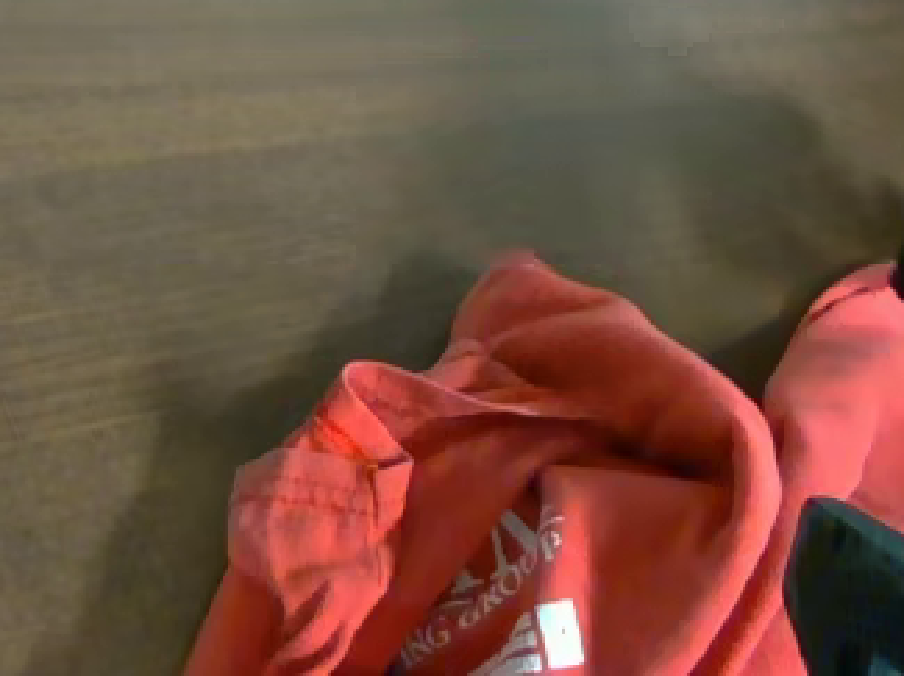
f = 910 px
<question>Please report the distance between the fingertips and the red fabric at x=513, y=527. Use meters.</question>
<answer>0.184 m</answer>
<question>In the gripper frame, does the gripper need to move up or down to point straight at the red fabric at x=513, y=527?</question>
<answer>down</answer>
